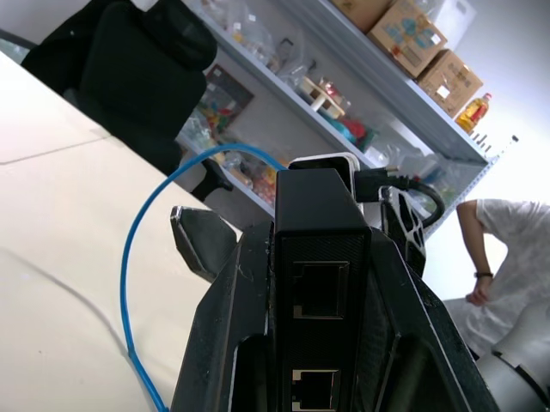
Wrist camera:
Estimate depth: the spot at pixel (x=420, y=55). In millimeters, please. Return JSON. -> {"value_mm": 1249}
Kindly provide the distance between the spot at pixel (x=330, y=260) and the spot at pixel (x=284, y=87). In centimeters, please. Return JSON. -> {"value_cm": 146.3}
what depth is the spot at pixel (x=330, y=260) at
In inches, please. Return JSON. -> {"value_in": 2.8}
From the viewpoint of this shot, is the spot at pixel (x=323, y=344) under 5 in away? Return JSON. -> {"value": true}
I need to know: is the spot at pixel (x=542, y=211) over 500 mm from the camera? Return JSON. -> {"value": true}
